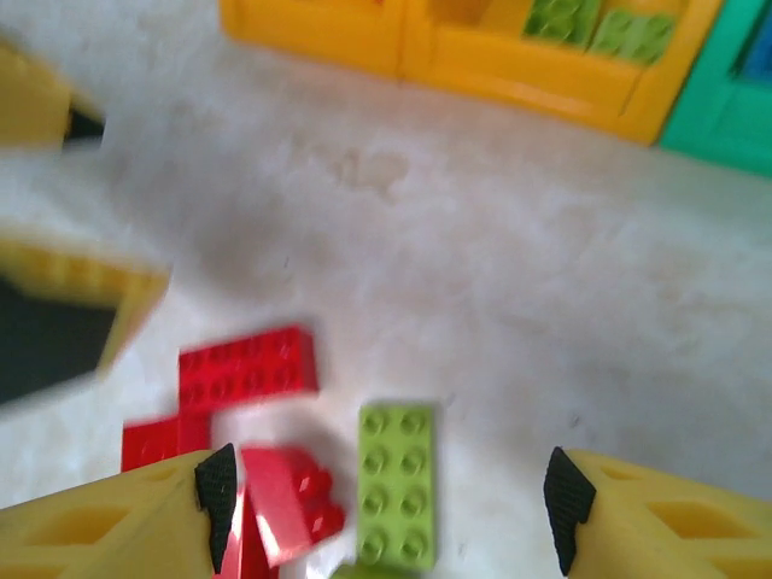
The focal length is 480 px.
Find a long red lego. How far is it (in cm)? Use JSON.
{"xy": [269, 364], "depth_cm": 21.8}
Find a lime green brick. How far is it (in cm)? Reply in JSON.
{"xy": [395, 493], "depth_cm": 19.6}
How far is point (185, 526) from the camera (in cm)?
7.4
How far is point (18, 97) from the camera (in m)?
0.19
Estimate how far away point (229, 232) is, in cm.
26.8
